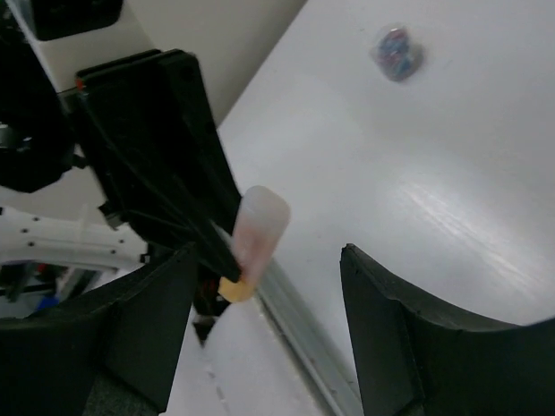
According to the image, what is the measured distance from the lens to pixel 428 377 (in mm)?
61

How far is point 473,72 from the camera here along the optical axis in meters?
0.442

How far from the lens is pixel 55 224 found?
0.481m

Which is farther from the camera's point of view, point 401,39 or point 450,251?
point 401,39

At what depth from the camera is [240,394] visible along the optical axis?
1.751 ft

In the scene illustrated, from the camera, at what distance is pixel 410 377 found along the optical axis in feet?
0.225

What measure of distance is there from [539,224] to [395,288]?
1.148ft

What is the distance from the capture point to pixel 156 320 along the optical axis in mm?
103

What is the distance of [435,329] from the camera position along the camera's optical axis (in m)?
0.060

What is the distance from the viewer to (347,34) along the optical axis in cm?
60.4

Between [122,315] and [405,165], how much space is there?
1.459 ft

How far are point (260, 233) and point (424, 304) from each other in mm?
90

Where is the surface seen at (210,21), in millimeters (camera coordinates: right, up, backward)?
(-132, 369, -688)

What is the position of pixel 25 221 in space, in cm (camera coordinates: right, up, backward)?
(-33.1, -1.8, -46.1)

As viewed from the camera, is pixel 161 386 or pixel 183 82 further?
pixel 183 82

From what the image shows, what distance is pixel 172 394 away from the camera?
2.091 ft

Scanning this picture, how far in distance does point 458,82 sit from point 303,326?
0.392 metres

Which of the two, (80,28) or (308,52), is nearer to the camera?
(80,28)

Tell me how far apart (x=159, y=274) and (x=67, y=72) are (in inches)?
5.11

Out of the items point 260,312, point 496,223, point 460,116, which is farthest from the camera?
point 260,312

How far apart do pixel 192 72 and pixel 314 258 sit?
37.5 centimetres

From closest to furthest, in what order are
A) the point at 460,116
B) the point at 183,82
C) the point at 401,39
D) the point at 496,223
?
the point at 183,82 → the point at 496,223 → the point at 460,116 → the point at 401,39

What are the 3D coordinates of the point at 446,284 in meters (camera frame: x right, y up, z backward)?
(0.192, -0.086, -0.395)
